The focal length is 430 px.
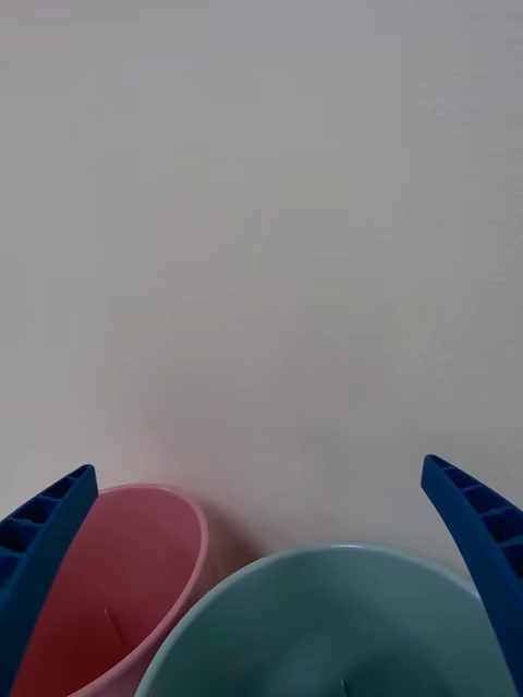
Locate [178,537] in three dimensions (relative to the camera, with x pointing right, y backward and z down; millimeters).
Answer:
(-59, -318, 138)

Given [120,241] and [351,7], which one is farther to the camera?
[120,241]

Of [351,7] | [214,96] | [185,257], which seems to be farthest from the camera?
[185,257]

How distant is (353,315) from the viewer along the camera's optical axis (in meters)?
0.201

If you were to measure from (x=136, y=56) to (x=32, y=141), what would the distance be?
0.103 m

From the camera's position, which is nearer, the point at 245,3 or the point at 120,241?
the point at 245,3

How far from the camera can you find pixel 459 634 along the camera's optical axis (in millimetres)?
193

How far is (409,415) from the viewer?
204 millimetres

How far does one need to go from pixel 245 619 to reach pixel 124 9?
318 millimetres

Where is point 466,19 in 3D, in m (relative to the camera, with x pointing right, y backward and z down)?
(0.072, -0.145, -0.114)

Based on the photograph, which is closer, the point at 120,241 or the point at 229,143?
the point at 229,143

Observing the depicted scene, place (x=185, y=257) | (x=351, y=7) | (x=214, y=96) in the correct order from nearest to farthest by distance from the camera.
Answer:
1. (x=351, y=7)
2. (x=214, y=96)
3. (x=185, y=257)

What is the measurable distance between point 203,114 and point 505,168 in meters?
0.136

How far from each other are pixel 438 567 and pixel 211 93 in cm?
24.7

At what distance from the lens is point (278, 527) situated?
0.289 m

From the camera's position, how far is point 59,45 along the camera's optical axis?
23.6 cm

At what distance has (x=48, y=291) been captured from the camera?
32.2cm

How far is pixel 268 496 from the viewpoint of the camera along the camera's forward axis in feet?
0.923

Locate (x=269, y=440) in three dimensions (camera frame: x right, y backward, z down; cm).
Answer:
(0.8, -26.0, 5.4)

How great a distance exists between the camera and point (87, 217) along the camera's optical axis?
0.882 feet

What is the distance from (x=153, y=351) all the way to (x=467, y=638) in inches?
8.99

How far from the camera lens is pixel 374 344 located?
7.90 inches
